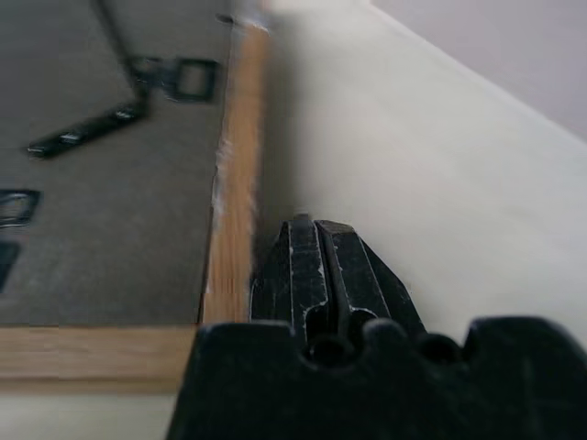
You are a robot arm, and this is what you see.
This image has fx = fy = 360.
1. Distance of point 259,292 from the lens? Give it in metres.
0.069
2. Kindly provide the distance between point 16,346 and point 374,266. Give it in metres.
0.083
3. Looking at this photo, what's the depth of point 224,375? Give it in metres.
0.052
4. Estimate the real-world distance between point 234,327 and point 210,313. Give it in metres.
0.024
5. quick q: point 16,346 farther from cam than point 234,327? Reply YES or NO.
YES
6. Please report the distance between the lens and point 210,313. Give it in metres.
0.079
